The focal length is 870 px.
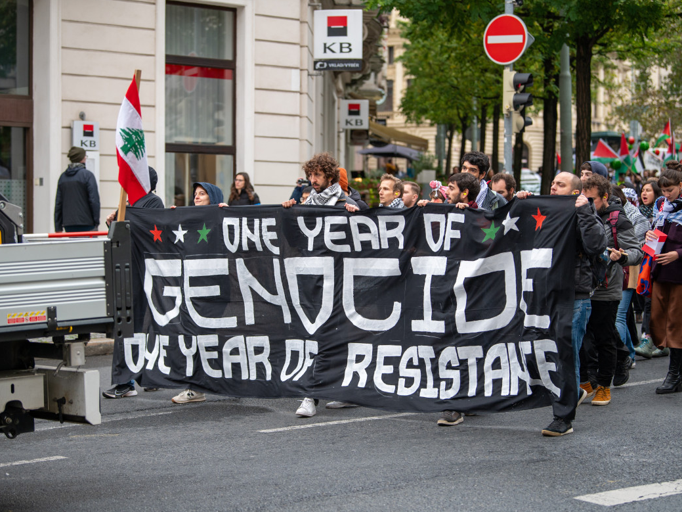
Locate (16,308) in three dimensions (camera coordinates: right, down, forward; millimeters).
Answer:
(-1611, 260, 4311)

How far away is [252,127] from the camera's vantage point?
613 inches

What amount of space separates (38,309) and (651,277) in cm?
580

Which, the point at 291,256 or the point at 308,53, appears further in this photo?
the point at 308,53

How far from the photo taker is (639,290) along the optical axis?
8499 millimetres

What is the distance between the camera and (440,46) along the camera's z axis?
104 ft

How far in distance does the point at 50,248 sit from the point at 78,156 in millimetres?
7666

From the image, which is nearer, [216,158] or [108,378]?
[108,378]

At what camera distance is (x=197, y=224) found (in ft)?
24.0

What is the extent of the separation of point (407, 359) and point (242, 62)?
34.0ft

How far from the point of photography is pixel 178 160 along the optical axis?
614 inches

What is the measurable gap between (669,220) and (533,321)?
2.66 metres

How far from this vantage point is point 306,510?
455 centimetres

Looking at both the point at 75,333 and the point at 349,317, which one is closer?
the point at 75,333

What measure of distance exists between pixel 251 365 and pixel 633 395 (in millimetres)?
3397

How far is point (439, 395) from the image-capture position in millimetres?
6316

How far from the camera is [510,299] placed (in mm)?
6266

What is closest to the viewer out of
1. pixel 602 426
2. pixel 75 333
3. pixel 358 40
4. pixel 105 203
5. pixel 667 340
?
pixel 75 333

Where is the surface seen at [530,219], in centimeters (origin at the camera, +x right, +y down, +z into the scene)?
(135, -26, 626)

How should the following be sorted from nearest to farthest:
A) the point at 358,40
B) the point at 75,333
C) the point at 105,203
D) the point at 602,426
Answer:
the point at 75,333, the point at 602,426, the point at 105,203, the point at 358,40

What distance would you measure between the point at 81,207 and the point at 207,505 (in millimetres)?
8501

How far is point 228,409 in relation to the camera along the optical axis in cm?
734

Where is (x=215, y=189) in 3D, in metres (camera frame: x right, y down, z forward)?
(-1.18, -0.62, 8.20)
